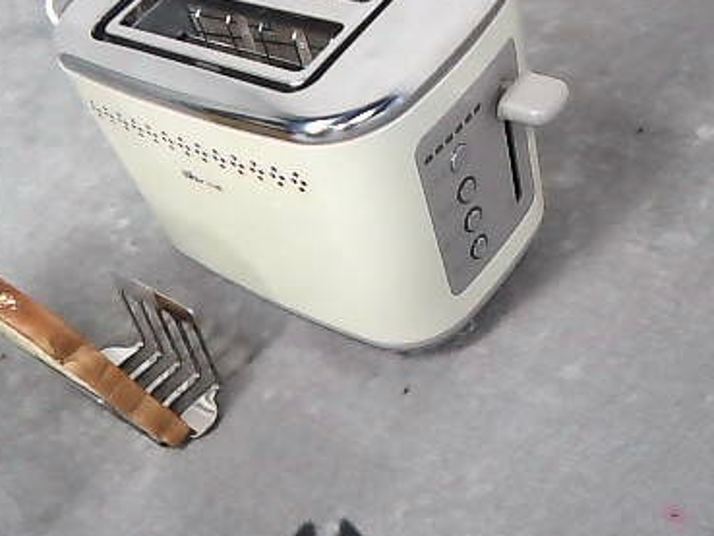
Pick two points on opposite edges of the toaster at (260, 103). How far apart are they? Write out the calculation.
Physical size: about 26.6 cm
Endpoints: (58, 60), (538, 163)
Apparent size = sqrt((538 - 58)^2 + (163 - 60)^2) = 491 px
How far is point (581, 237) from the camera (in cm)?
52.6
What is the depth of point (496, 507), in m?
0.442
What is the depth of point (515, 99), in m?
0.411
